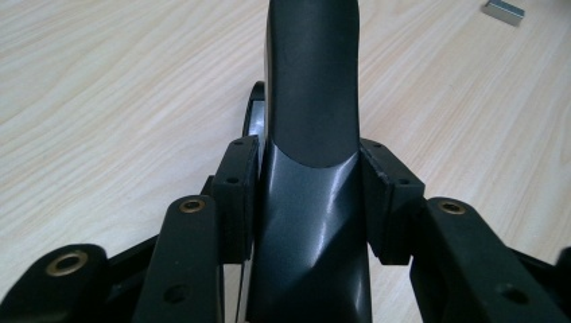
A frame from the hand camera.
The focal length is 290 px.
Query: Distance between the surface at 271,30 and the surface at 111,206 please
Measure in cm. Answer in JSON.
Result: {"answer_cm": 13.3}
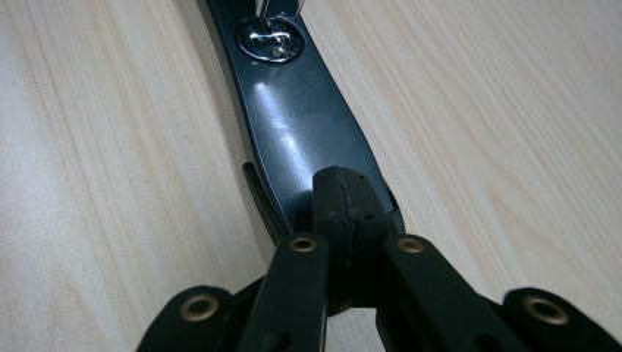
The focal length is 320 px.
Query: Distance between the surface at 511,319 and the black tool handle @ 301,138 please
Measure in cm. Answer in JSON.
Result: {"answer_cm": 8.6}
